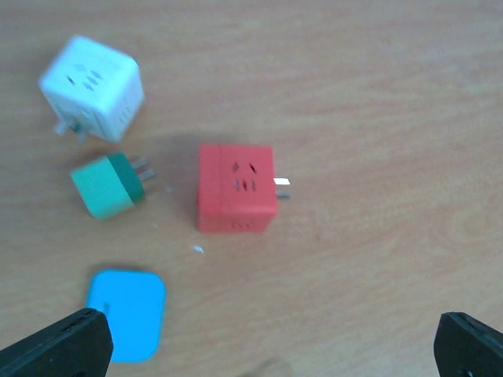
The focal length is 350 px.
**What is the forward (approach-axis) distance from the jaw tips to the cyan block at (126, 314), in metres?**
0.127

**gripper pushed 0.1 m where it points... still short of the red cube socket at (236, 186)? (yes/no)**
yes

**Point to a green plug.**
(110, 184)

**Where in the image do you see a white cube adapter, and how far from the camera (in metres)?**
(92, 86), 0.275 m

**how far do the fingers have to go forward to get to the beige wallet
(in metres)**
beige wallet not found

